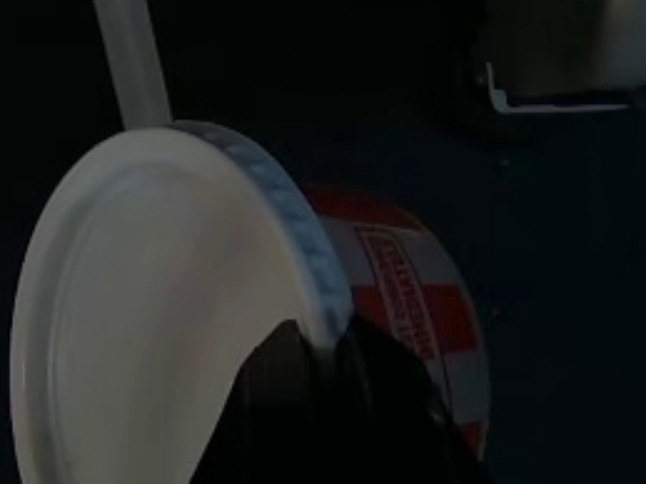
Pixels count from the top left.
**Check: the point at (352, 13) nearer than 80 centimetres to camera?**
Yes.

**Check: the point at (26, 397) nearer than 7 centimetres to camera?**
No.

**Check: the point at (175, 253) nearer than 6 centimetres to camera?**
No.

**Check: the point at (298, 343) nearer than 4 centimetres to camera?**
No.

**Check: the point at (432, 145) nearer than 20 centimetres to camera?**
No.

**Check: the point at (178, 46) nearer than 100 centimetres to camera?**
Yes.

